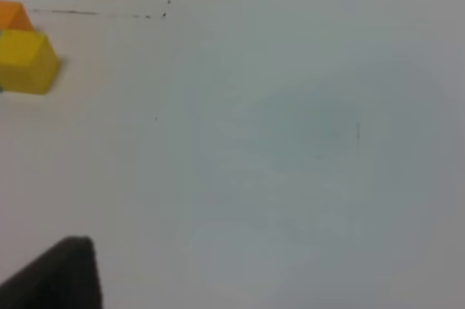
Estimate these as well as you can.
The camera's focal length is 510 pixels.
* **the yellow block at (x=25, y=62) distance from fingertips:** 409 mm.
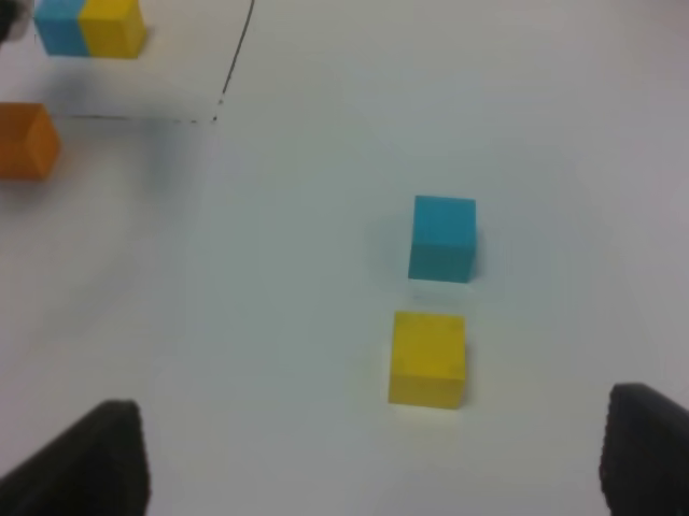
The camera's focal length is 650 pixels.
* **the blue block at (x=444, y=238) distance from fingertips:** 309 mm.
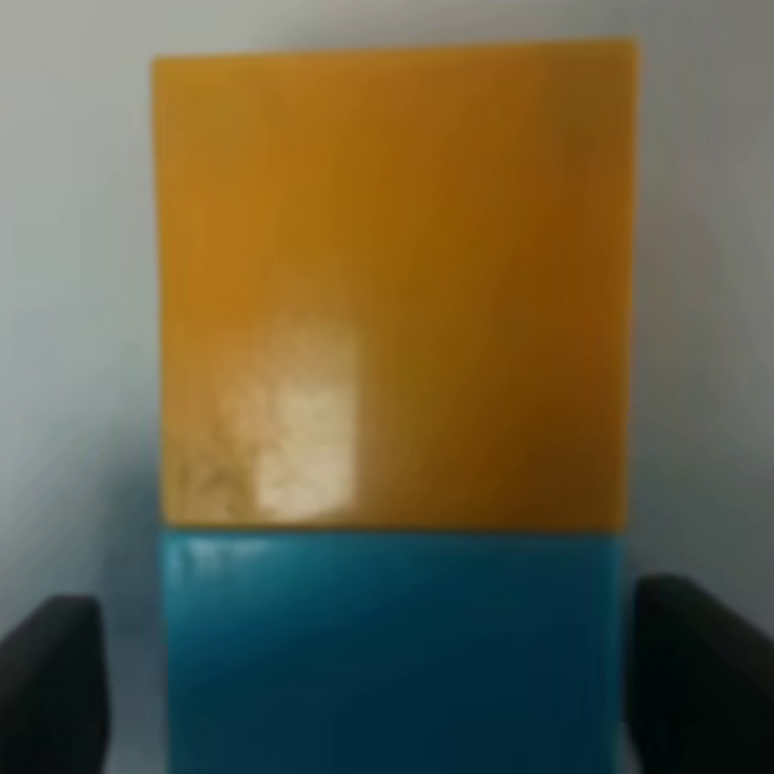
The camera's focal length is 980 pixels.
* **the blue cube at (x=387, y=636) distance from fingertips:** 27 mm.
